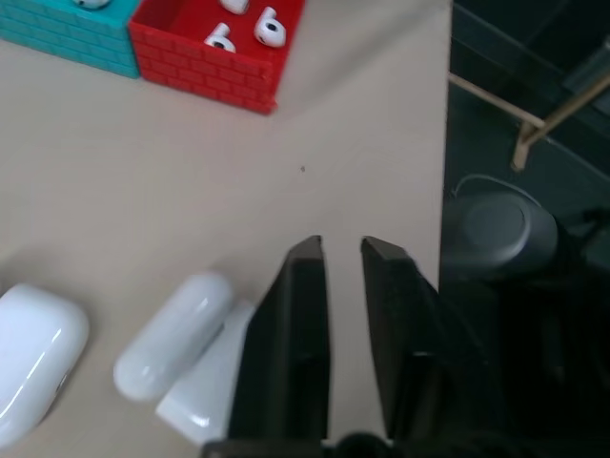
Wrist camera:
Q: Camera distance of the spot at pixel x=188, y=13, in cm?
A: About 21.2 cm.
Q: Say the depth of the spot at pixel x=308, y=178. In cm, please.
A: About 18.2 cm.
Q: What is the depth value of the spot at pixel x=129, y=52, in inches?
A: About 6.9 in.
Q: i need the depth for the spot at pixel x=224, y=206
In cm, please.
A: About 16.9 cm.
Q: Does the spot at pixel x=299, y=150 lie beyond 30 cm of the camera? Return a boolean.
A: False
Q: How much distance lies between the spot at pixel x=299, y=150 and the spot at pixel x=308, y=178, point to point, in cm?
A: About 1.7 cm.
